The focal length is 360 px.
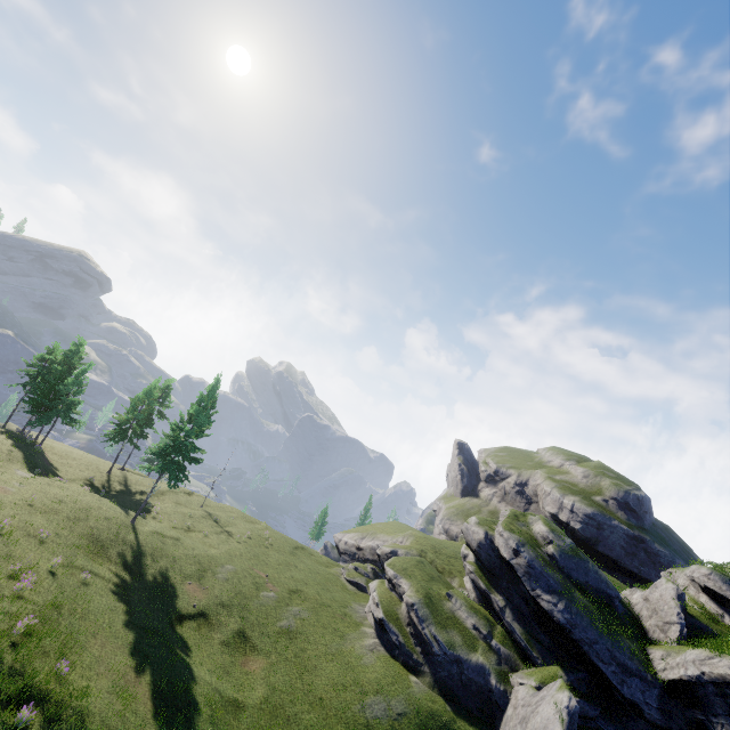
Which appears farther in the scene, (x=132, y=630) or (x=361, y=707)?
(x=361, y=707)

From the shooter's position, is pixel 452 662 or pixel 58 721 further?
pixel 452 662

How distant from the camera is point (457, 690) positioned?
28297mm

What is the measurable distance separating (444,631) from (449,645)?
1.13m

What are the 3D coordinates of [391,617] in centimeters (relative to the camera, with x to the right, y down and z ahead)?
(240, 2258, 3262)

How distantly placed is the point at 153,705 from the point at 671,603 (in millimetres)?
36325

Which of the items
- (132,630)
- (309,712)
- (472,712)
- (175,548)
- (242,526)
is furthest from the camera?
(242,526)

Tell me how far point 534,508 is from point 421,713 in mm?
41119

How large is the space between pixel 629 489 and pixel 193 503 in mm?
62795

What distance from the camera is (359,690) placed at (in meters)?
26.2

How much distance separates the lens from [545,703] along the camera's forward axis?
23.5 meters

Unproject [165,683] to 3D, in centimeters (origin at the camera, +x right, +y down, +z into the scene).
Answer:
(-1086, 1739, 1991)

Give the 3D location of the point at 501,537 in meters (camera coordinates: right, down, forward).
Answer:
(12.77, 16.19, 34.19)

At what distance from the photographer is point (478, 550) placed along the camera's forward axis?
120ft

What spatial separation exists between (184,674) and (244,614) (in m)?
8.73

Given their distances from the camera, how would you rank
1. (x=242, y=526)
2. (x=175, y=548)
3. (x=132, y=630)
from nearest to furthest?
(x=132, y=630), (x=175, y=548), (x=242, y=526)

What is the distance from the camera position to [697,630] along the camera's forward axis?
1091 inches

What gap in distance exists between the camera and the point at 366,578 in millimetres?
44250

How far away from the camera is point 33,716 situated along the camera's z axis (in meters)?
14.1

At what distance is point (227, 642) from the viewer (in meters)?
26.4

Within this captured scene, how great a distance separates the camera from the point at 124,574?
86.1ft

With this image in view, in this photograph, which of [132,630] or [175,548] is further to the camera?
[175,548]

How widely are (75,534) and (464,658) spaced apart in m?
31.4
